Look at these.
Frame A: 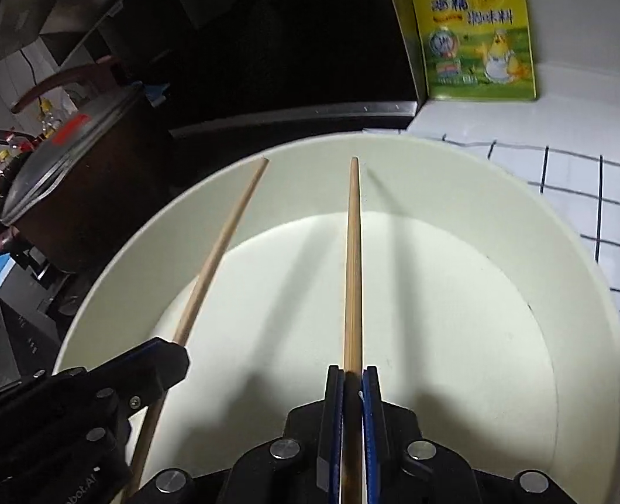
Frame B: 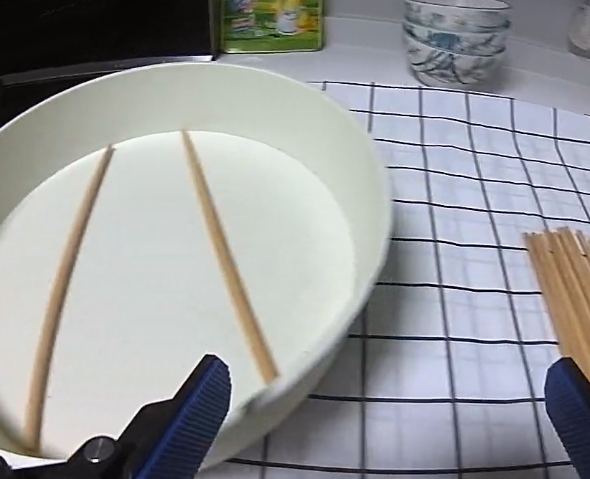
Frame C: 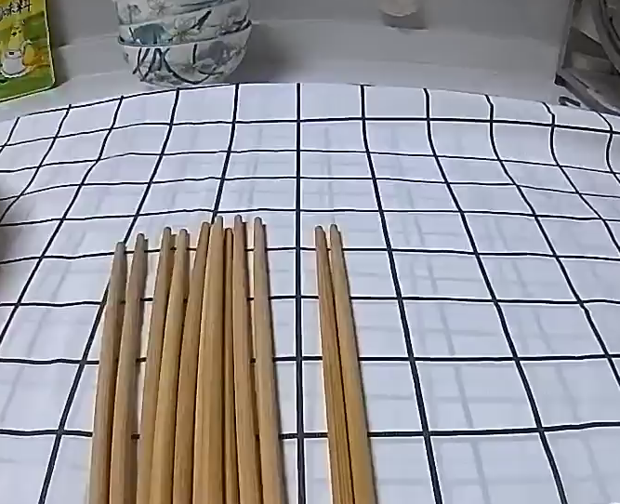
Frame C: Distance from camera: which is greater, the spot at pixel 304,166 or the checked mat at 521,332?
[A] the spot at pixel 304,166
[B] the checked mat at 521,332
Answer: [A] the spot at pixel 304,166
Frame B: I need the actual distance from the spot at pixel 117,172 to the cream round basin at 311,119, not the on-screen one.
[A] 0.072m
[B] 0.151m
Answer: [B] 0.151m
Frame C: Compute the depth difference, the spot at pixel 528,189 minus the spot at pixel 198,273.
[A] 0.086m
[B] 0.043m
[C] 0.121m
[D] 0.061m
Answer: [A] 0.086m
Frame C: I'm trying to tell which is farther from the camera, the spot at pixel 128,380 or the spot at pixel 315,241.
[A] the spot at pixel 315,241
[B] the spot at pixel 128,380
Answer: [A] the spot at pixel 315,241
